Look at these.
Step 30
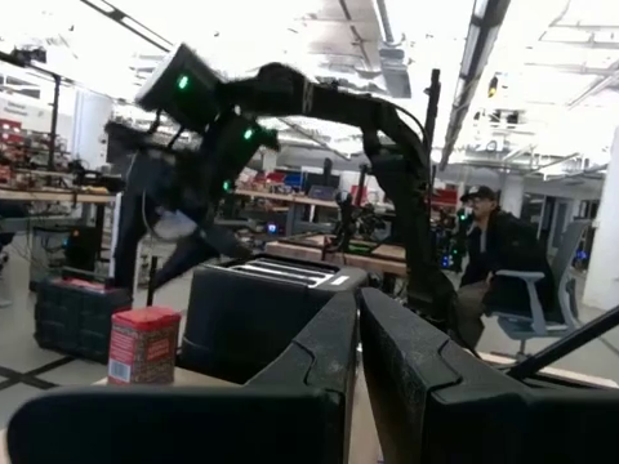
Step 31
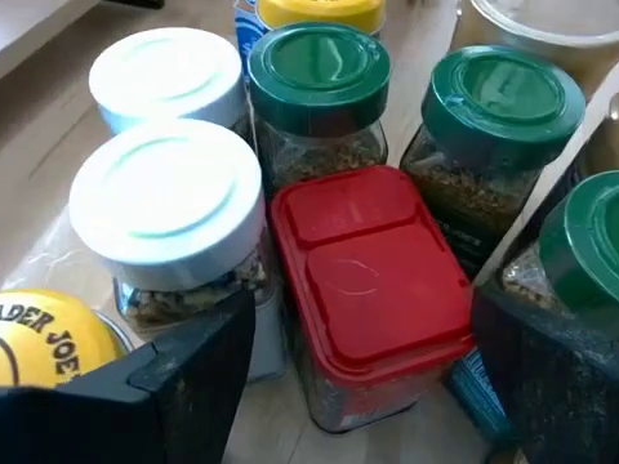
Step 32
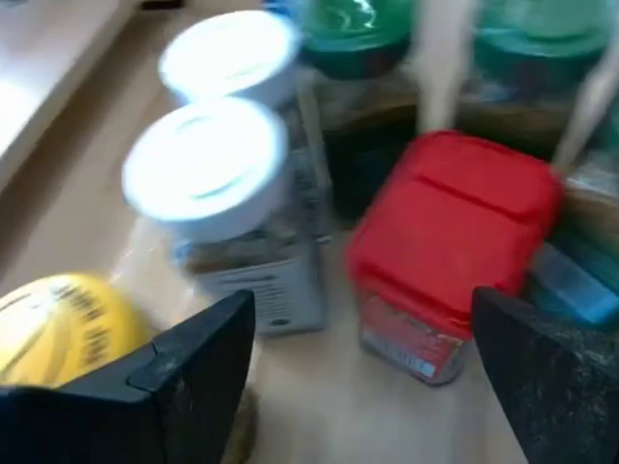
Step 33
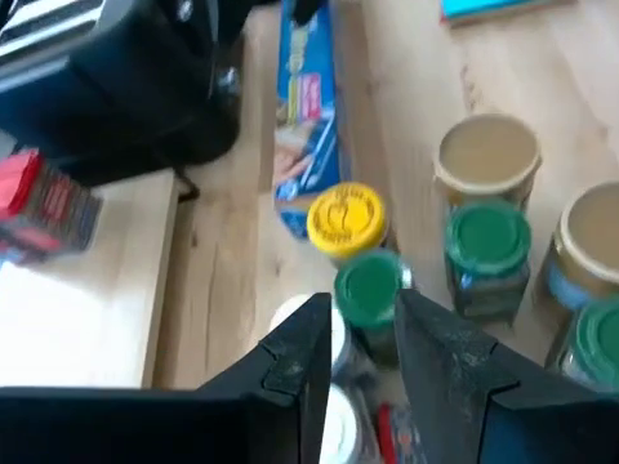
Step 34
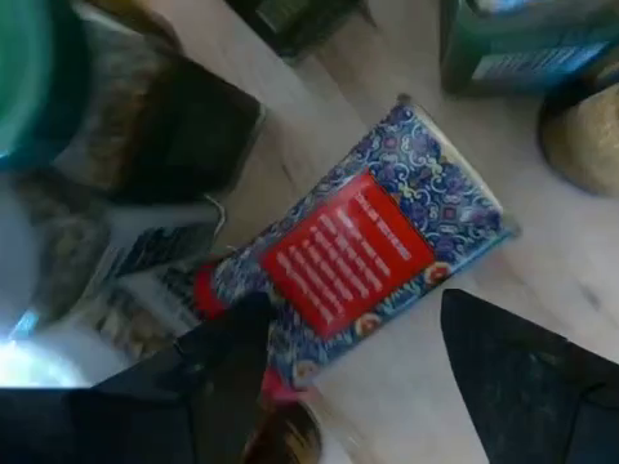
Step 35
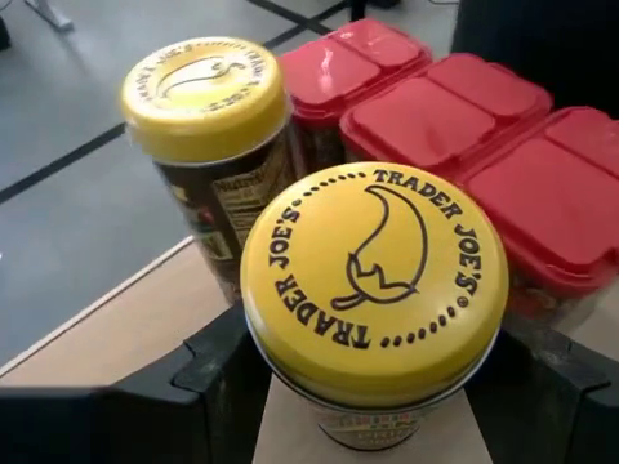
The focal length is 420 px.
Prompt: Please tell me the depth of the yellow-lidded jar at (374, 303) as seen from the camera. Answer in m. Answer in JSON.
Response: {"value_m": 0.07}

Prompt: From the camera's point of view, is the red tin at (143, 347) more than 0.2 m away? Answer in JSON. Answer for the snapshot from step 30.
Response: {"value": true}

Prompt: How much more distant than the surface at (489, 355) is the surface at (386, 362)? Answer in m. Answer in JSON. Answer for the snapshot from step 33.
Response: {"value_m": 0.21}

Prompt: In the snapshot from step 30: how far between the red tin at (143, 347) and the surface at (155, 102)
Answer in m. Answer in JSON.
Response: {"value_m": 0.25}

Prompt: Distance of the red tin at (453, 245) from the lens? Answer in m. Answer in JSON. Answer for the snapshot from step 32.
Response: {"value_m": 0.13}

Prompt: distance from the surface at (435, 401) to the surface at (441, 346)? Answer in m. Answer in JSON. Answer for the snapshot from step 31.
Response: {"value_m": 0.08}

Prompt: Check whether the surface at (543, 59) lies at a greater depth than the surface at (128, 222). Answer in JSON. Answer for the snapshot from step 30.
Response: {"value": true}

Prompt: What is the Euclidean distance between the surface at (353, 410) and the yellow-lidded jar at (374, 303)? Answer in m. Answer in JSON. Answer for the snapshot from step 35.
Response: {"value_m": 0.02}

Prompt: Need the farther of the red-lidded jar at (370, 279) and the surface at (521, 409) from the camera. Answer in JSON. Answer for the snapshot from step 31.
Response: {"value": "red-lidded jar at (370, 279)"}

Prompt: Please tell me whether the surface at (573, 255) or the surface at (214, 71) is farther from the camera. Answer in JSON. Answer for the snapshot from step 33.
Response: {"value": "surface at (214, 71)"}

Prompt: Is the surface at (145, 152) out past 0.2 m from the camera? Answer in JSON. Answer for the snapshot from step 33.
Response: {"value": true}

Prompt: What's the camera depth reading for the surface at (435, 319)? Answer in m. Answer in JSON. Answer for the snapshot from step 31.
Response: {"value_m": 0.10}

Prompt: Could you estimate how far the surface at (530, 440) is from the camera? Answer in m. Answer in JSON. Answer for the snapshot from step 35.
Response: {"value_m": 0.07}

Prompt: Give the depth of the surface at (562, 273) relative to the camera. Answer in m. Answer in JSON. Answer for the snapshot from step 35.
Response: {"value_m": 0.10}

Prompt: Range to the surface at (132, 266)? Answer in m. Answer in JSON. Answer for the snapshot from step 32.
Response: {"value_m": 0.23}

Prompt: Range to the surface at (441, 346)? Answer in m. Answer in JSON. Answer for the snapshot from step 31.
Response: {"value_m": 0.10}

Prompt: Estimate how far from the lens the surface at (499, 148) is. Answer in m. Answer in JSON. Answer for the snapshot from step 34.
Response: {"value_m": 0.16}

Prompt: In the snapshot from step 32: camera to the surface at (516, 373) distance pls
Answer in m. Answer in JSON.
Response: {"value_m": 0.08}

